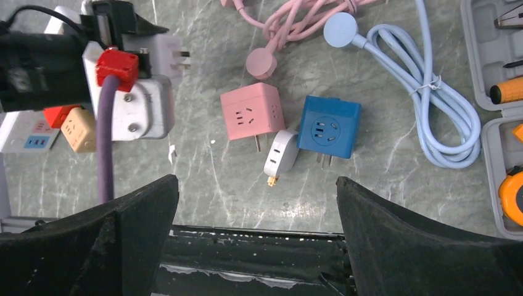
Measured directly from the gripper's fingertips, is the blue cube adapter near (328, 126) at most 10 centimeters away?
Answer:
no
Which side should the gripper move toward to increase its distance from the pink cube adapter near (253, 118)?
Answer:
right
Answer right or left: which side of the gripper is the small white charger near (280, 151) on in the image?
Answer:
right
